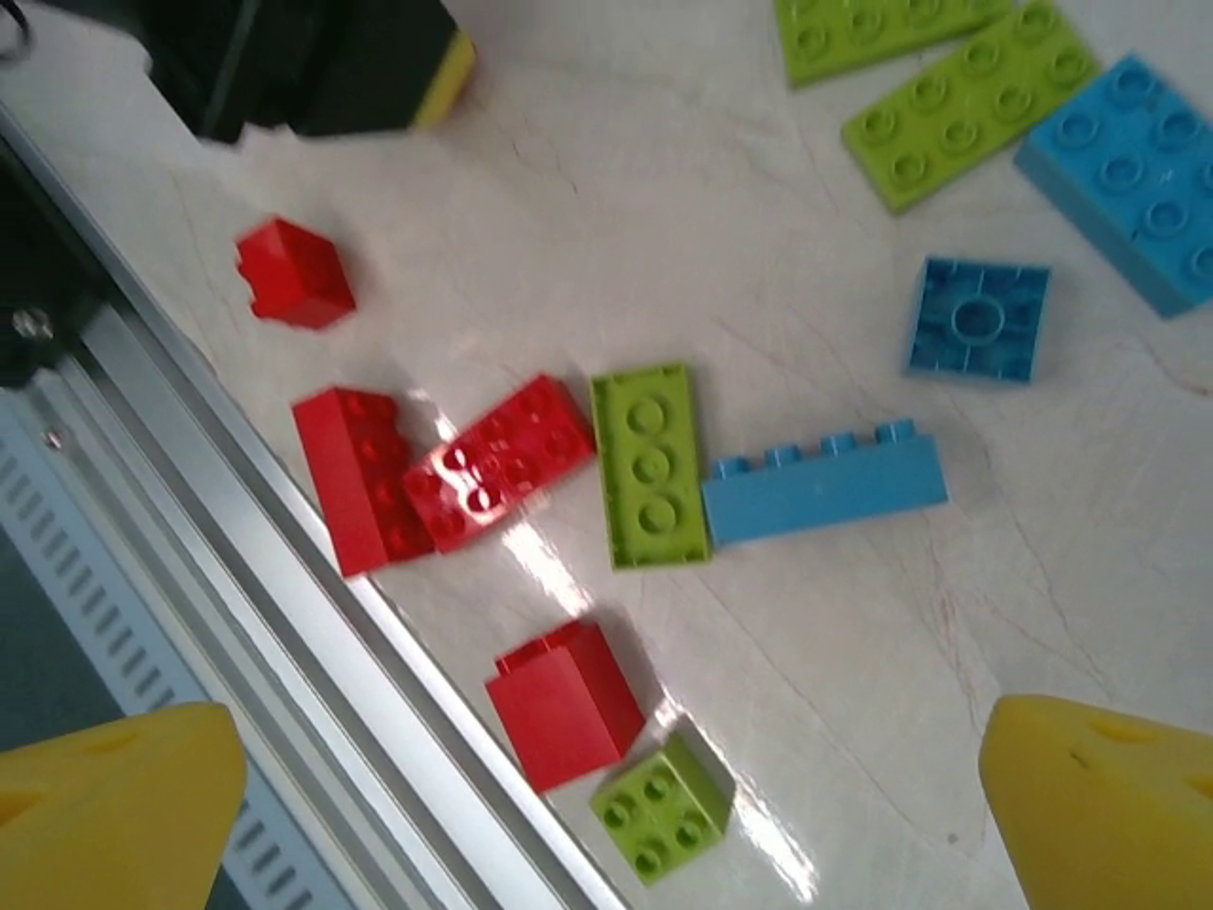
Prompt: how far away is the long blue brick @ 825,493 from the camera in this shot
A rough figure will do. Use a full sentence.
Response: The long blue brick @ 825,493 appears at a camera distance of 0.20 meters.

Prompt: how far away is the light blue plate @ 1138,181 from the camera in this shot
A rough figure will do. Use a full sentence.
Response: The light blue plate @ 1138,181 appears at a camera distance of 0.19 meters.

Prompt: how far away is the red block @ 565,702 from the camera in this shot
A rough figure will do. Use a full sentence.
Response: The red block @ 565,702 appears at a camera distance of 0.22 meters.

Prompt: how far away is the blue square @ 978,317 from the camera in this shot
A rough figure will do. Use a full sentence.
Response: The blue square @ 978,317 appears at a camera distance of 0.20 meters.

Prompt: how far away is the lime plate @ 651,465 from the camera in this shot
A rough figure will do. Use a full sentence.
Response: The lime plate @ 651,465 appears at a camera distance of 0.24 meters.

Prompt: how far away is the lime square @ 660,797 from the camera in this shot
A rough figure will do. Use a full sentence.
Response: The lime square @ 660,797 appears at a camera distance of 0.23 meters.

